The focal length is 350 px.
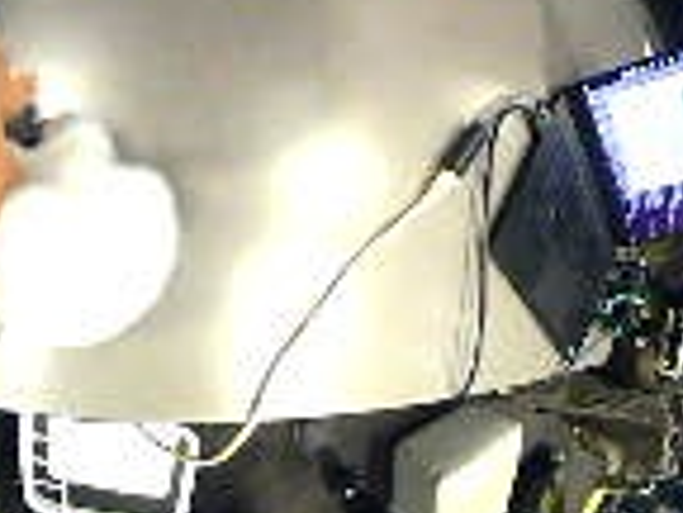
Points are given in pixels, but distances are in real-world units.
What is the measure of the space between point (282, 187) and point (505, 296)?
0.956ft

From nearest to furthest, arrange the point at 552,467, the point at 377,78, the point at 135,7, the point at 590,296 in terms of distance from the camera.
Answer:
the point at 135,7
the point at 377,78
the point at 590,296
the point at 552,467

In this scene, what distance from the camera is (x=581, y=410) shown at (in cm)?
107.4

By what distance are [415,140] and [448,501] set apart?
3.930 ft

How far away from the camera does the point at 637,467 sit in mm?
904

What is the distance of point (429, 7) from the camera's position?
270 millimetres

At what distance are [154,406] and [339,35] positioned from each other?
27.8cm

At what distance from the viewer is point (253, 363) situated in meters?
0.231

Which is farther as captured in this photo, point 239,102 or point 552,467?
point 552,467

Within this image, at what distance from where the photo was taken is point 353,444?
1.194 metres

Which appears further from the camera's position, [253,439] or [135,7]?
[253,439]

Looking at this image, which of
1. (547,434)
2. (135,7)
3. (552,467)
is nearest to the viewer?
(135,7)

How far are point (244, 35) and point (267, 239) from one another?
131mm

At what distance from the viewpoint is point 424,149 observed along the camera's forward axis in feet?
0.941

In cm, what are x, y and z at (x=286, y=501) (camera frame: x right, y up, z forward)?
(-19.6, -85.4, 108.6)

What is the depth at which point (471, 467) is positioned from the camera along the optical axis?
1044mm

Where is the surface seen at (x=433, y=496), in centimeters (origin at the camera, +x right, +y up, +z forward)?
(29.7, -78.4, 100.2)

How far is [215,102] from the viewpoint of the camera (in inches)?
7.66

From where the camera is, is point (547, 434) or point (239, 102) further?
point (547, 434)

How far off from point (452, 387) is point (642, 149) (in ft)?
1.386

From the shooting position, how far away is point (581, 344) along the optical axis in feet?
1.706

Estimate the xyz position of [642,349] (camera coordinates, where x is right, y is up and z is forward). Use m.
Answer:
(1.071, -0.334, 0.992)

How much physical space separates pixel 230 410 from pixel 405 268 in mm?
175
